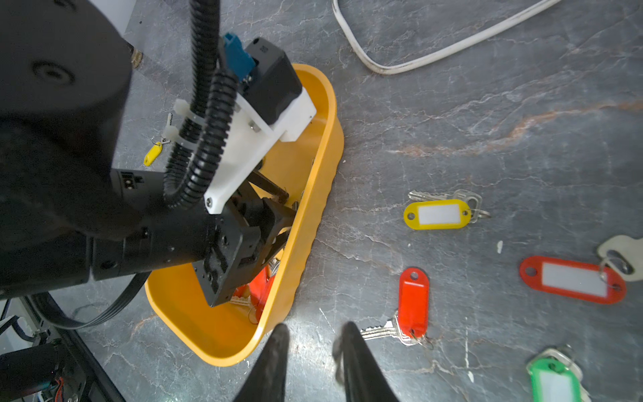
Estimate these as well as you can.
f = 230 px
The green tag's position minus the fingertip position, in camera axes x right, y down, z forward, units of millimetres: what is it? (148, 55, 45)
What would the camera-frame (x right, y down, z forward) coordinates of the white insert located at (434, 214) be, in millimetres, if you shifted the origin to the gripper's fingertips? (98, -39, 91)
